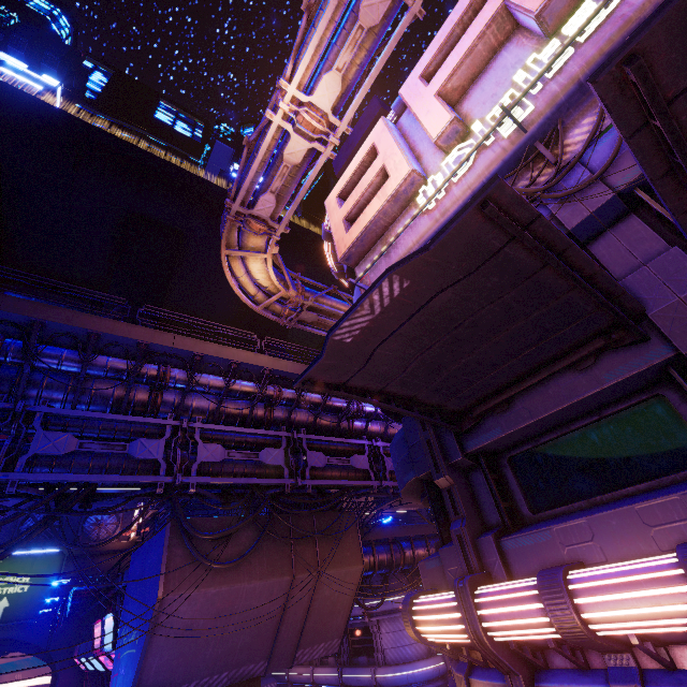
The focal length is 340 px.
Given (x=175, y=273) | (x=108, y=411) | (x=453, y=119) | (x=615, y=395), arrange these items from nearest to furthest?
(x=615, y=395) < (x=453, y=119) < (x=108, y=411) < (x=175, y=273)

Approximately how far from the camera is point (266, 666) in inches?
635

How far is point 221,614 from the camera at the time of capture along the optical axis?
14492 mm

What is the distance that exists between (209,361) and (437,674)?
31097 mm

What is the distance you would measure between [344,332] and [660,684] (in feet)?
20.5

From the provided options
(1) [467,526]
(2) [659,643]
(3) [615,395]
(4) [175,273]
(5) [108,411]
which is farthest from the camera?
(4) [175,273]

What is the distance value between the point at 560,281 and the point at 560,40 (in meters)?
5.71

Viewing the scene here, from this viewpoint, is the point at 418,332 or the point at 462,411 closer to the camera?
the point at 418,332

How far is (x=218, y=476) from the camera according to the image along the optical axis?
14.0 meters

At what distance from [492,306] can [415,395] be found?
2596 mm

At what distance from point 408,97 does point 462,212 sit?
27.3 ft

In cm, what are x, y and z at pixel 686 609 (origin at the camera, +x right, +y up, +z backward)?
(393, -304, -393)

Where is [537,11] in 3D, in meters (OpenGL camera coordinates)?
(3.76, 6.45, -6.67)

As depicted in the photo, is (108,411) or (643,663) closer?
(643,663)

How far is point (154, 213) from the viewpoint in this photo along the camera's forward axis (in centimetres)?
5956

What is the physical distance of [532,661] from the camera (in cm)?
552

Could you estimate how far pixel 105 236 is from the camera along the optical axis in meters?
61.3

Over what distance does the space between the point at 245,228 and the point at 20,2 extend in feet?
383

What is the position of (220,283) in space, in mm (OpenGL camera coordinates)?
(-26523, 12856, -74125)

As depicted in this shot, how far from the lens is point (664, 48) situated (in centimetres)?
265

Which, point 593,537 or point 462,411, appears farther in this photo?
point 462,411

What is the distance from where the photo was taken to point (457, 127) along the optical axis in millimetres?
8102

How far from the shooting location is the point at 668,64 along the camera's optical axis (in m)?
2.75
